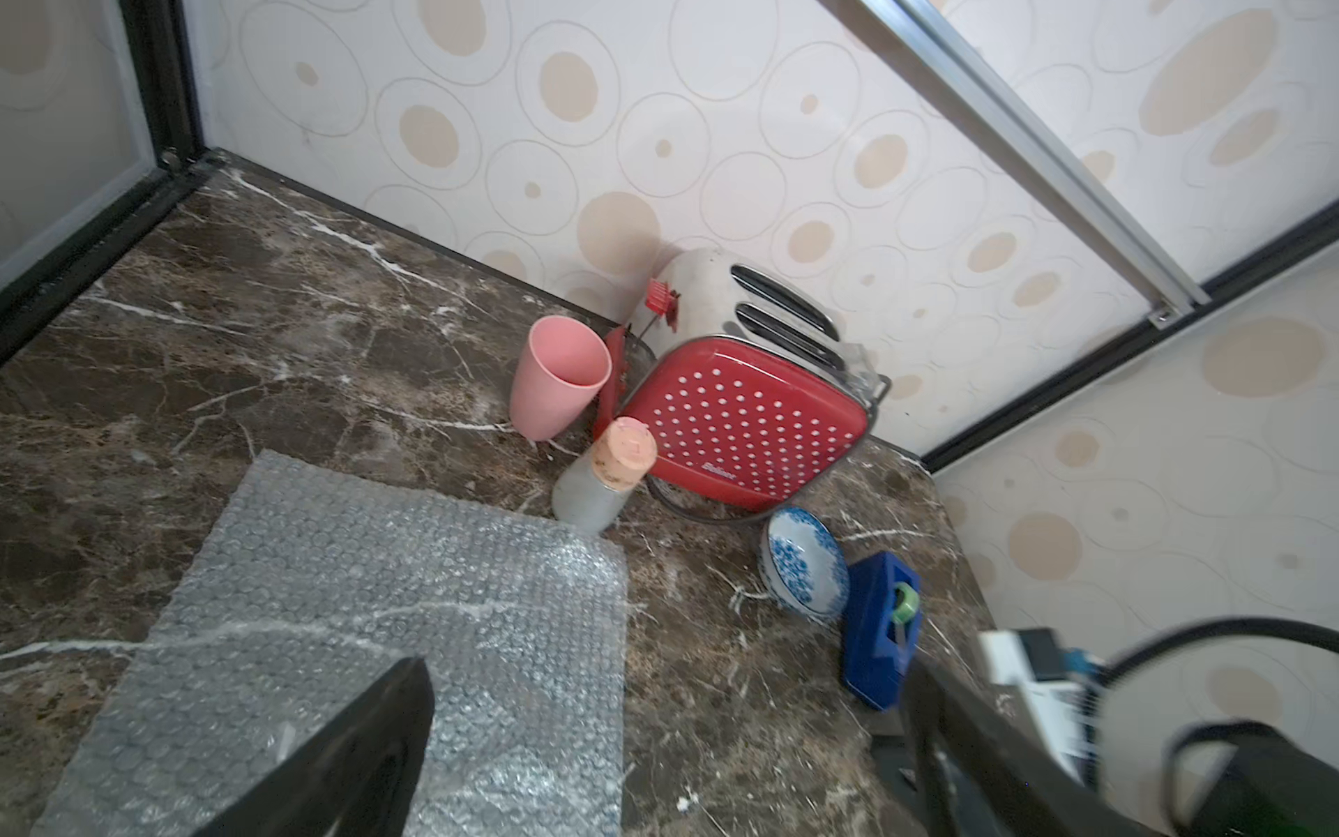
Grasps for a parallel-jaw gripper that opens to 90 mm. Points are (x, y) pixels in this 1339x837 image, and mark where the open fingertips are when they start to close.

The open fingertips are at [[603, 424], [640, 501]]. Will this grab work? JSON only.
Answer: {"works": true}

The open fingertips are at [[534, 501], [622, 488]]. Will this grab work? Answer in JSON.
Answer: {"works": false, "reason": "finger_hits_object"}

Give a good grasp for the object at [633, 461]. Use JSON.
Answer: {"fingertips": [[582, 436], [644, 495]]}

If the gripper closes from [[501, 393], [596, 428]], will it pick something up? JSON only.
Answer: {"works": false, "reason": "slips"}

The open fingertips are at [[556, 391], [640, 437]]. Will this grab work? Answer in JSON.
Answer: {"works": false, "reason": "slips"}

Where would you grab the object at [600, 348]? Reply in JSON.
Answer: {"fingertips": [[515, 345], [602, 398]]}

